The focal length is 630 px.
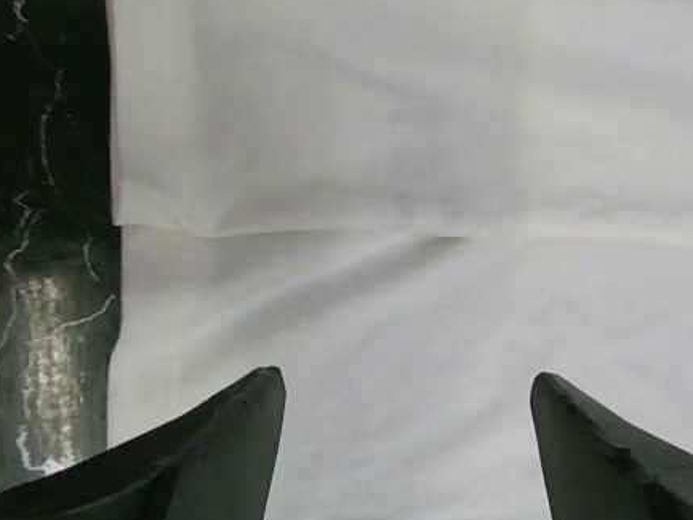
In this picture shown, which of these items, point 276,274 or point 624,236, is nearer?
point 276,274

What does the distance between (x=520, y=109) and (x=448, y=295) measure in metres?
0.085

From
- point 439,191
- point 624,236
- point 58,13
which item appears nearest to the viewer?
point 58,13

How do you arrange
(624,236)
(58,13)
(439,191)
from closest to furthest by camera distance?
(58,13)
(439,191)
(624,236)

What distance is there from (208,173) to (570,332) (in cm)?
17.5

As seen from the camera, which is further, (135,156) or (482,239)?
(482,239)

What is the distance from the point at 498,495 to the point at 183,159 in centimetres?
20.7

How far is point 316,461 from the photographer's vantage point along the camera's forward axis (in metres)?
0.266

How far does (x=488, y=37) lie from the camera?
25.8 cm

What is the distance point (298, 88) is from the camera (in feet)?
0.797

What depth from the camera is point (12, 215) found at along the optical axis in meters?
0.231

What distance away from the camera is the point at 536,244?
272 millimetres

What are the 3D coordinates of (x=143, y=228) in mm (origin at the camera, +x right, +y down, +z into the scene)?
(-73, -11, 236)

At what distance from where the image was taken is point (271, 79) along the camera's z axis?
0.789 ft

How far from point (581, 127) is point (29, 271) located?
0.750 feet

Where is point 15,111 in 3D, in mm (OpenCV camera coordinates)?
(-112, -50, 229)

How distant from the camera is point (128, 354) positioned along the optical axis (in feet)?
0.796

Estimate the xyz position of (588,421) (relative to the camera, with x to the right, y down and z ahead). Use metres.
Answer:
(0.043, 0.029, 0.105)

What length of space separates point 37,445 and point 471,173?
19.9cm

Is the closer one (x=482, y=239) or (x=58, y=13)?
(x=58, y=13)

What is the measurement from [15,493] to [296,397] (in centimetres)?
18.6

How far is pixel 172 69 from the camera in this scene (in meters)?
0.233

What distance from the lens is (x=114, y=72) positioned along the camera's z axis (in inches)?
9.08
